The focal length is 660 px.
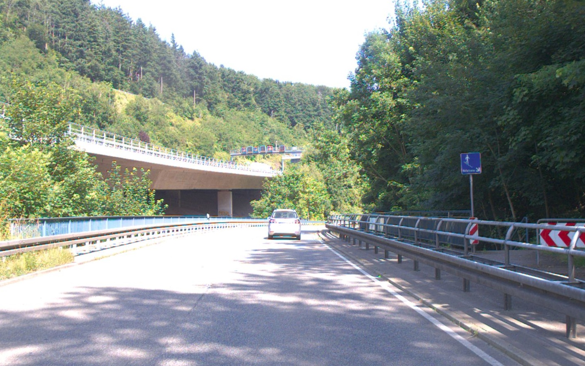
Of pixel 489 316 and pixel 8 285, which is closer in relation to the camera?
pixel 489 316

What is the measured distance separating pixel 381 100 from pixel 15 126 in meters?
22.8

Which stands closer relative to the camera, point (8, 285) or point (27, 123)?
point (8, 285)

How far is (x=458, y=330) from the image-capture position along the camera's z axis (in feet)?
27.4

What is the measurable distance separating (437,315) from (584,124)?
36.2ft

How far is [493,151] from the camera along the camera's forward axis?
2443 centimetres

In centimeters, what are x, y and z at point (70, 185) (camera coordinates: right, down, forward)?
(-854, 8, 2552)

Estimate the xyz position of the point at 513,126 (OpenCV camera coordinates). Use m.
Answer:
(7.29, -1.78, 22.02)

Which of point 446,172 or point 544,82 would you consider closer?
point 544,82

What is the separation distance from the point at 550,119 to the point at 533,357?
15420 mm

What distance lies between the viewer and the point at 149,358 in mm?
6598

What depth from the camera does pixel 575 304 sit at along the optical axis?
672cm

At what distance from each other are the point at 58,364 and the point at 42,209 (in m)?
16.5

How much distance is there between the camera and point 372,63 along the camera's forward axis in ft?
145

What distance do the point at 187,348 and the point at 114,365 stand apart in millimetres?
943

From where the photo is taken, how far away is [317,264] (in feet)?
60.4

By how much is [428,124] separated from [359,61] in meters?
21.9

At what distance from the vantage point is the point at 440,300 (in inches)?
413

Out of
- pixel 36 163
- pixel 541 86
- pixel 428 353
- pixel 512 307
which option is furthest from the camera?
pixel 36 163

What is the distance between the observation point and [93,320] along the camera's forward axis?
886 centimetres

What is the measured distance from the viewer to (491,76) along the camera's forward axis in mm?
24829

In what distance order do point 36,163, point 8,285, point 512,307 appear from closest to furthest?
point 512,307, point 8,285, point 36,163

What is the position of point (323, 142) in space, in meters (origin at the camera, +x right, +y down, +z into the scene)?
(2.09, -2.59, 45.29)
